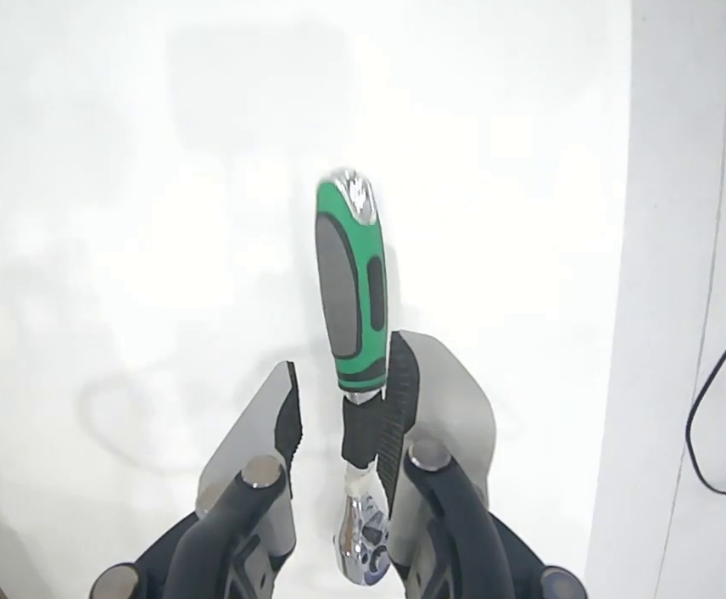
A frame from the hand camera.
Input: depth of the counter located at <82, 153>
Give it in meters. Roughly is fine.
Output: Its depth is about 0.16 m.
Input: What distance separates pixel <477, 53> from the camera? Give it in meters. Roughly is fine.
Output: The depth is 0.15 m.
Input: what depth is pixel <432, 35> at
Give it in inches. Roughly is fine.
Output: Approximately 6 in.
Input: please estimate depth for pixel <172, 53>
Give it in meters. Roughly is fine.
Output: About 0.15 m from the camera.
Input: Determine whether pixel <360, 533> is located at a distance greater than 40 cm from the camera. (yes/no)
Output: no
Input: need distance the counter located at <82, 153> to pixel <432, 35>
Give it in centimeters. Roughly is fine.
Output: The distance is about 14 cm.
